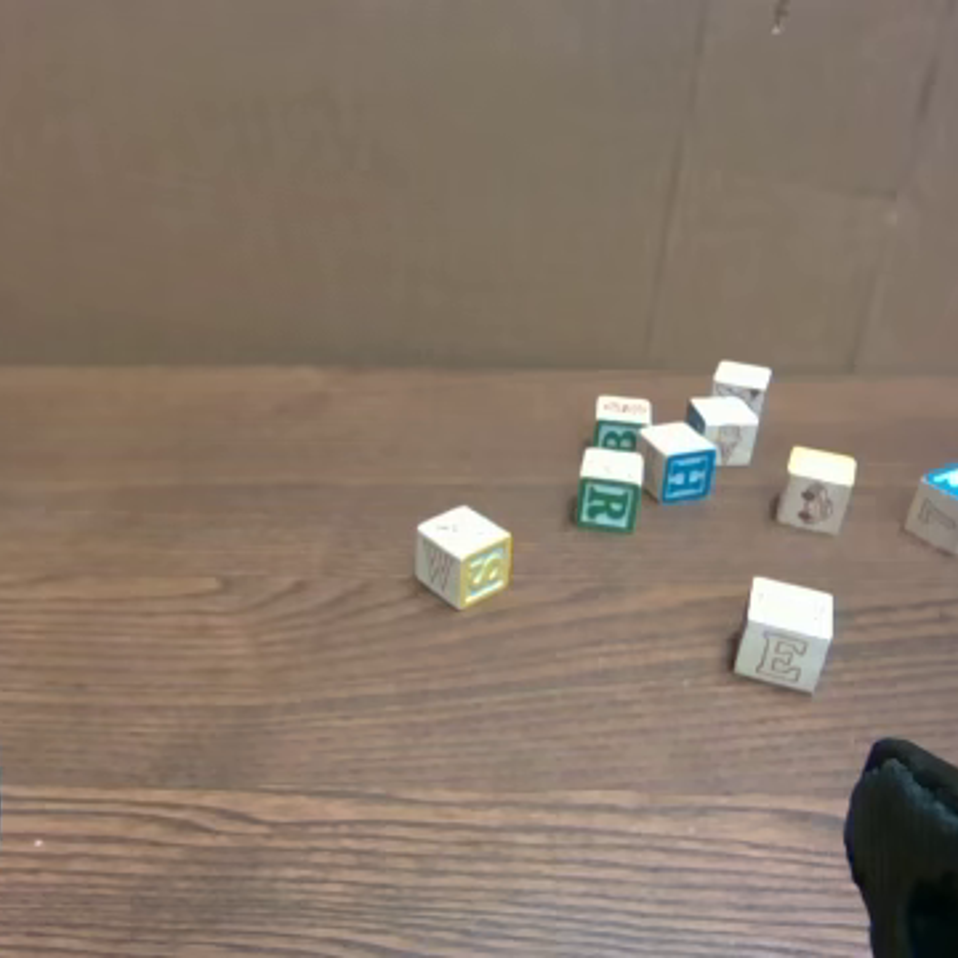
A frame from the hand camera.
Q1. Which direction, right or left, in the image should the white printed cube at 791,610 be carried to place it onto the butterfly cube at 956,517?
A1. right

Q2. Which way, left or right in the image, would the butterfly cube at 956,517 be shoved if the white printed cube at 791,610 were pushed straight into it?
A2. right

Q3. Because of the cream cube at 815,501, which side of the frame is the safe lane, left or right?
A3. left

